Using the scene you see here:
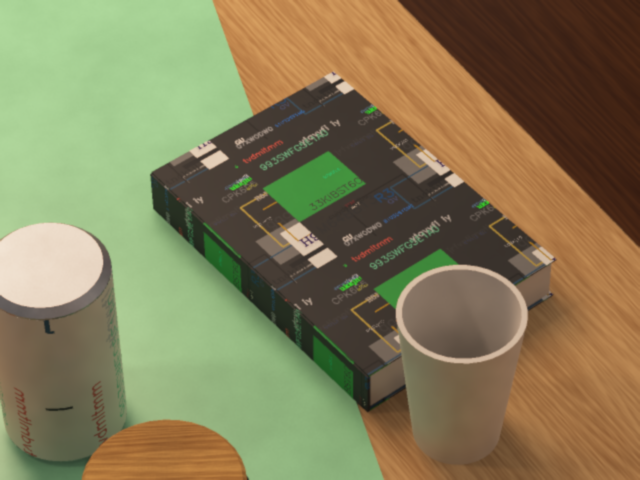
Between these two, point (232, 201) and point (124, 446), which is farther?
point (232, 201)

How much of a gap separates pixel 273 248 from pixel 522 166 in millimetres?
176

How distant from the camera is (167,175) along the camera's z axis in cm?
140.7

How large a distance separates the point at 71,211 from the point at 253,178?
0.364ft

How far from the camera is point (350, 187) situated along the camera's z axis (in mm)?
1399

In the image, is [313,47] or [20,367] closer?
[20,367]

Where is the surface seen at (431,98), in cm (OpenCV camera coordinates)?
(6.8, -8.6, 149.4)

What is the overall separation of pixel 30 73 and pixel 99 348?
0.31m

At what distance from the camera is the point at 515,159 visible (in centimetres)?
145.7

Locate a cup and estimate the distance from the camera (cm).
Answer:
(459, 328), 129.5 cm

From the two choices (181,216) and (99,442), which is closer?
(99,442)

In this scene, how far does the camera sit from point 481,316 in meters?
1.29

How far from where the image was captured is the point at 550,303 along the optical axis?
4.521 ft

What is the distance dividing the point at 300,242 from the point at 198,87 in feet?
0.57

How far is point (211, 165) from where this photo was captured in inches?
55.61

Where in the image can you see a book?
(337, 227)

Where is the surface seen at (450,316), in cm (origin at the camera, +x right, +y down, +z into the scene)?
(6.8, 4.0, 129.0)

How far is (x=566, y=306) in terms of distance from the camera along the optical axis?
1.38m

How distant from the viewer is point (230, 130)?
143.2 cm
